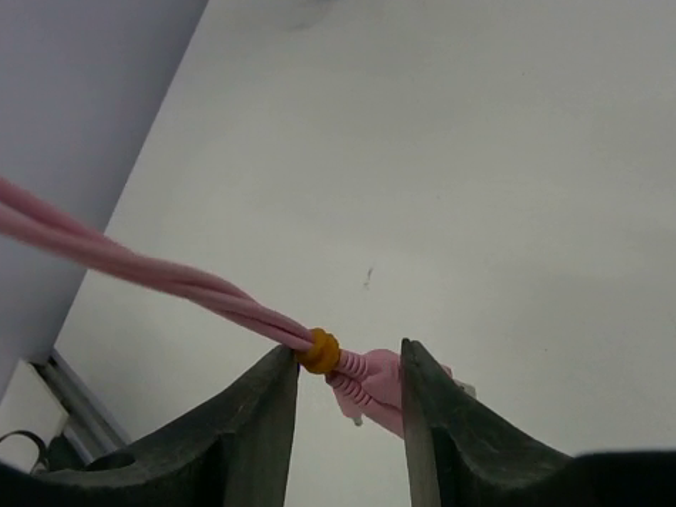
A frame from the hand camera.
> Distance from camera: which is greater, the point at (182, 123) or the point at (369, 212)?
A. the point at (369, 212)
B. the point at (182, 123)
B. the point at (182, 123)
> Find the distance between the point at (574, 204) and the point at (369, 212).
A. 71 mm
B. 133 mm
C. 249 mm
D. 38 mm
B. 133 mm
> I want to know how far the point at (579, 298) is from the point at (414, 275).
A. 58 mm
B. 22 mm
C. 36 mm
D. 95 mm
D. 95 mm
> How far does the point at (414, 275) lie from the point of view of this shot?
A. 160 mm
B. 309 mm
B. 309 mm
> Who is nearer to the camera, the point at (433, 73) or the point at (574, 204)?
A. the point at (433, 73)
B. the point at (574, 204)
B. the point at (574, 204)
